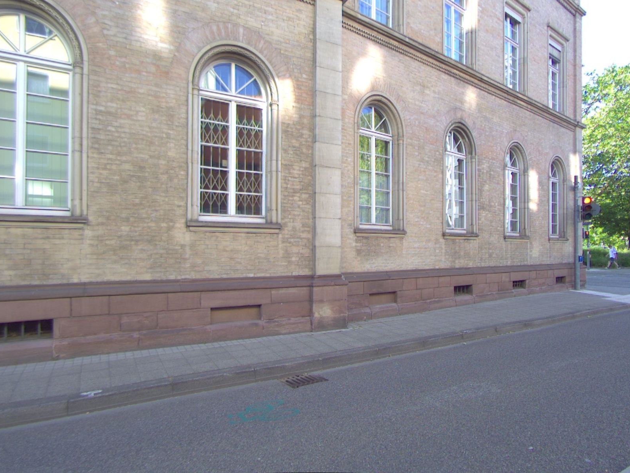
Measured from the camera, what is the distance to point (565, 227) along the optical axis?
14.3 meters

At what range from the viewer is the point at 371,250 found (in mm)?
8208

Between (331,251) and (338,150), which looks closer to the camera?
(331,251)

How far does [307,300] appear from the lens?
22.2ft

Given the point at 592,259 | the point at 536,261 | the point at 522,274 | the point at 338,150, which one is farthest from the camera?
the point at 592,259

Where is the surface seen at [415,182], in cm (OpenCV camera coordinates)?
(237, -121, 911)

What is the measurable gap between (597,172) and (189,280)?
37.6m

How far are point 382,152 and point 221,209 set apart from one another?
419 cm

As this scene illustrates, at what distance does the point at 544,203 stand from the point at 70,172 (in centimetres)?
1371

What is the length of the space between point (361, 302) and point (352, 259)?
0.87 m

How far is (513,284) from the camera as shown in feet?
39.0

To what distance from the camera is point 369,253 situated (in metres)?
8.08

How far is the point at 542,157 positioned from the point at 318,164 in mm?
9991

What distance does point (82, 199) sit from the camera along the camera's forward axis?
531 centimetres

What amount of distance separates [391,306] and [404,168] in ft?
9.91

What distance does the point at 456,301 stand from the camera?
983cm

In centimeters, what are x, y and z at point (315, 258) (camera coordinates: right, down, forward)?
(0, 38, 692)

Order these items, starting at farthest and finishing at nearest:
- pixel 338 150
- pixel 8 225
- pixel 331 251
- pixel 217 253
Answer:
pixel 338 150, pixel 331 251, pixel 217 253, pixel 8 225

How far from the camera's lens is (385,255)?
8.40 metres

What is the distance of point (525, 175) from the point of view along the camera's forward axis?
40.6 feet

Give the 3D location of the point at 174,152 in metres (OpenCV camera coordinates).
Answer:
(-2.13, -1.22, 5.91)

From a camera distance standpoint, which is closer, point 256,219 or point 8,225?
point 8,225

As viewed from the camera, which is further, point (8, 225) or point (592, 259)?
point (592, 259)
